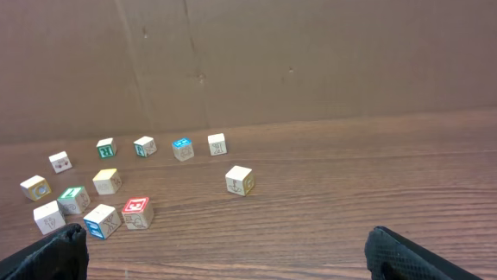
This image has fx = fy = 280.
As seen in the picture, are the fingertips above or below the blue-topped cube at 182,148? The fingertips appear below the blue-topped cube at 182,148 in the picture.
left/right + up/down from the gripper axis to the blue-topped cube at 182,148 To line the gripper up with the blue-topped cube at 182,148 in its own frame, it should move 9.7 cm to the left and 16.4 cm down.
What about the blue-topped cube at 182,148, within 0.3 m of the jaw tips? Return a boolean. False
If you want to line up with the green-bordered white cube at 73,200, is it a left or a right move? Looks like left.
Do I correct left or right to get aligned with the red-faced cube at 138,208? From what I can see, left.
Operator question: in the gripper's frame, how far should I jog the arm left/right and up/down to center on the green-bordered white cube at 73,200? The gripper should go 24.1 cm to the left and 18.8 cm down.
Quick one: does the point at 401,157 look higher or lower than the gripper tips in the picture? In the picture, the point at 401,157 appears higher than the gripper tips.
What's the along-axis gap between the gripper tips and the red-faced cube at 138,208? Still 22.4 cm.
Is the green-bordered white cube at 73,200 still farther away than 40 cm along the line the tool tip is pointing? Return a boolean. False
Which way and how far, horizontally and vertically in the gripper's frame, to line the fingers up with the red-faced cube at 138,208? In gripper coordinates, pointing the fingers straight at the red-faced cube at 138,208 calls for a shift of 12.6 cm to the left and 16.8 cm down.
